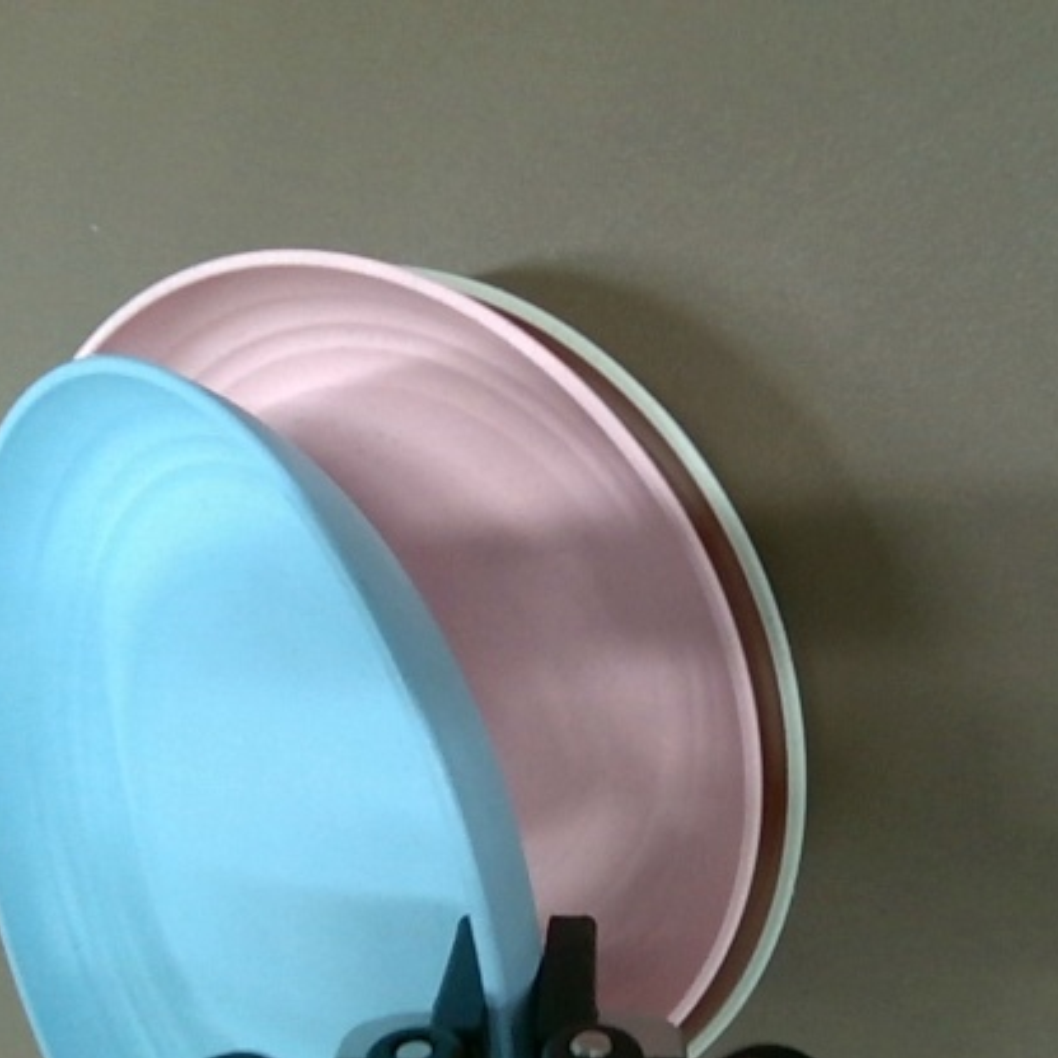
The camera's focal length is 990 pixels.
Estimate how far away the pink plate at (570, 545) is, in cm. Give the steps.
Physical size ≈ 16.3 cm
Edges: (270, 251), (784, 899)
Size in pixels = √((784 − 270)² + (899 − 251)²) = 827 px
Depth = focal length × physical size ÷ size in pixels = 990 × 16.3 ÷ 827 = 19.5 cm
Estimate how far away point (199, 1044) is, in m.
0.226
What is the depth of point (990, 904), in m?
0.188
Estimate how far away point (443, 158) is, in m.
0.216
